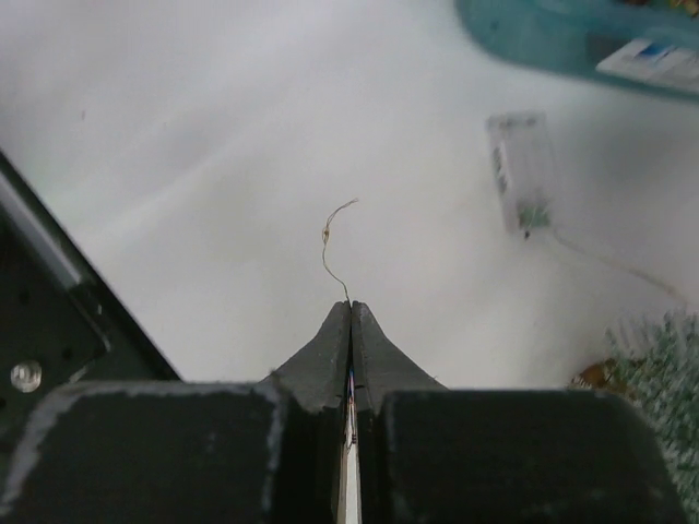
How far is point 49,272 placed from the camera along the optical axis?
23.8cm

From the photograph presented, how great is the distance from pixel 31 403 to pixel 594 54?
382mm

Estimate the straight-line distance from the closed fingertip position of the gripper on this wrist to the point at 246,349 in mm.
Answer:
123

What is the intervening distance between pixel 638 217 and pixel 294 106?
24.5 cm

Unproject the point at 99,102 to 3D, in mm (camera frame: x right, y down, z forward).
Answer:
(-159, -102, 264)

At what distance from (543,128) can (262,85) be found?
0.628ft

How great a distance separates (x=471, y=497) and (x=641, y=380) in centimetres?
23.2

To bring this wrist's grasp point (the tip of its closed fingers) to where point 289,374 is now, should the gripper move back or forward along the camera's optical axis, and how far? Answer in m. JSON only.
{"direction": "back", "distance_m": 0.065}

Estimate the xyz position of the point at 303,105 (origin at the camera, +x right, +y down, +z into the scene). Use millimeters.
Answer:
(-33, -104, 277)

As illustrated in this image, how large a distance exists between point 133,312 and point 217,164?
102mm

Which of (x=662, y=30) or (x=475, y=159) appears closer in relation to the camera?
(x=662, y=30)

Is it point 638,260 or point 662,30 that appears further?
point 638,260

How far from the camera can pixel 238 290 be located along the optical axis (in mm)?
255

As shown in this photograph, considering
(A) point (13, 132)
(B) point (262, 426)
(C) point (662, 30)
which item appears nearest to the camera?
(B) point (262, 426)

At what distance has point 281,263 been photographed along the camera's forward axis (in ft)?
0.85

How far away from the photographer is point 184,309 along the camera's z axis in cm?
25.0

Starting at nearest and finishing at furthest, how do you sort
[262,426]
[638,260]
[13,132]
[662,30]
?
1. [262,426]
2. [662,30]
3. [13,132]
4. [638,260]

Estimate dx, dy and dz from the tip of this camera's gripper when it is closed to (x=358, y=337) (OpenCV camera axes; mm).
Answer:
(2, 1, -42)

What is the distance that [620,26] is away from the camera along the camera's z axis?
0.22 m

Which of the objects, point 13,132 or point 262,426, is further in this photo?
point 13,132

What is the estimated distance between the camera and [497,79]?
29.5cm

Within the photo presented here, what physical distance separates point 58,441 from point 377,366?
0.06 metres

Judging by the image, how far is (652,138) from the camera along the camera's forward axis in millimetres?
301

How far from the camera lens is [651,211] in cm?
29.2

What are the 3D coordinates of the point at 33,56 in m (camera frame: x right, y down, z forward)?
(-0.201, -0.130, 0.264)

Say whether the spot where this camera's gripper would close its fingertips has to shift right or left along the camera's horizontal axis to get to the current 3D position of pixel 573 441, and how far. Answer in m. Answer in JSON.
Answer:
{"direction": "right", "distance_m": 0.017}

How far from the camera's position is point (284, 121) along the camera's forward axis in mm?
274
